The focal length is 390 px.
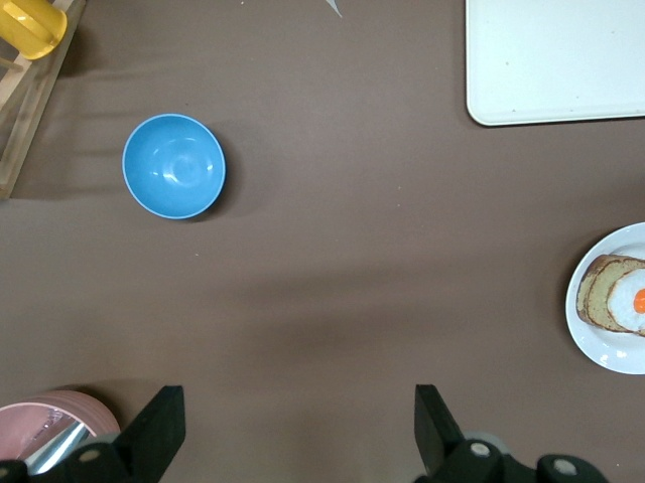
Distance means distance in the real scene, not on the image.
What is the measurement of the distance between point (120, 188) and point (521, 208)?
1.902ft

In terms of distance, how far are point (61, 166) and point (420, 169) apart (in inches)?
20.33

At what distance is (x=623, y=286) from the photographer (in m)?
0.54

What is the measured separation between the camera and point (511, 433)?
0.61m

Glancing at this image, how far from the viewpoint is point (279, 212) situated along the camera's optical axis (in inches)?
22.22

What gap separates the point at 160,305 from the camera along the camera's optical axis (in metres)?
0.59

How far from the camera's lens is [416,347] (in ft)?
1.94

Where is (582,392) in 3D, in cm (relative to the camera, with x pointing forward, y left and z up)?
(59.9, -39.7, -22.8)

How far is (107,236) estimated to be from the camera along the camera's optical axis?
575 millimetres

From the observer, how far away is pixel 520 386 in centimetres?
59.9

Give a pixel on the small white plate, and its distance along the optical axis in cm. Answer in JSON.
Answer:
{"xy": [605, 353], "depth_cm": 56.1}

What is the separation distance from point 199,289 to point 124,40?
36.3 cm

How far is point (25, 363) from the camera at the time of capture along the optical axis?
60.8 centimetres

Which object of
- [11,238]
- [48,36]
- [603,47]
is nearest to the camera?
[48,36]

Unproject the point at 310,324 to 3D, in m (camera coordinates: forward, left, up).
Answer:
(0.589, 0.022, -0.119)

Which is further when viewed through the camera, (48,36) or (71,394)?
(71,394)

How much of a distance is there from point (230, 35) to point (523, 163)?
0.44 m

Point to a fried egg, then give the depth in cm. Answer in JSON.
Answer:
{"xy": [615, 302], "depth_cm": 54.1}

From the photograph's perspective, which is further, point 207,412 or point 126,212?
point 207,412
